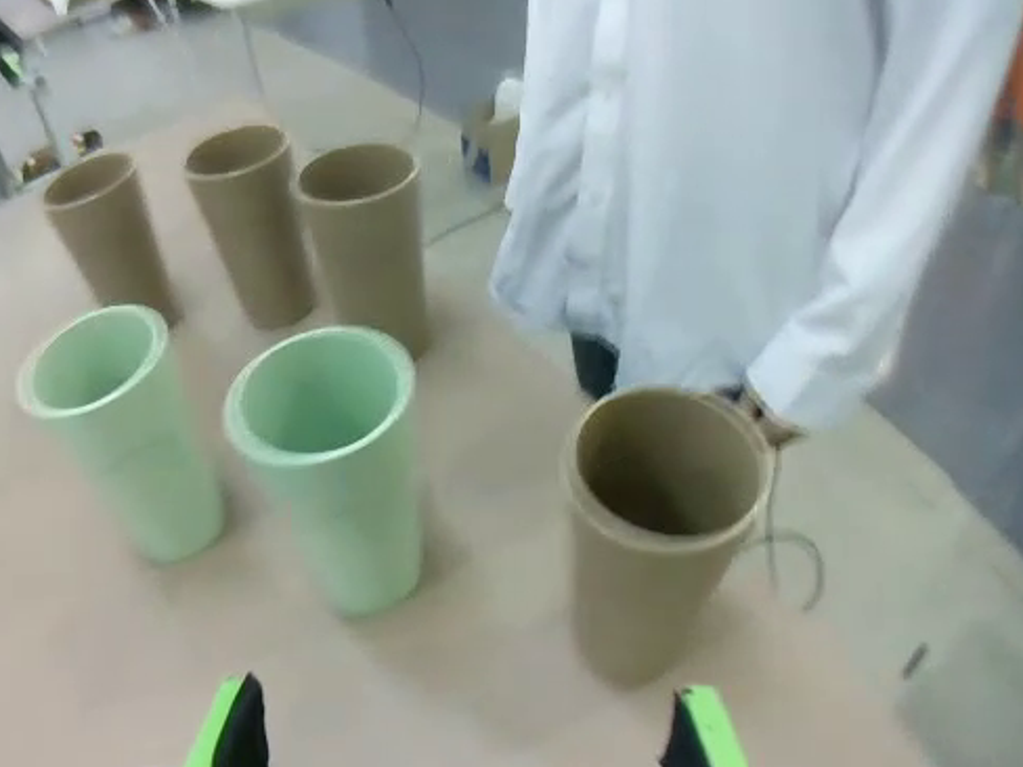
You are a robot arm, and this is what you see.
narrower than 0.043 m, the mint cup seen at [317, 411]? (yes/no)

No

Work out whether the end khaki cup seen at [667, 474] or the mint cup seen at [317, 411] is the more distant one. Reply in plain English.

It's the mint cup.

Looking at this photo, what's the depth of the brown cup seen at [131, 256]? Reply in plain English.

About 0.596 m from the camera.

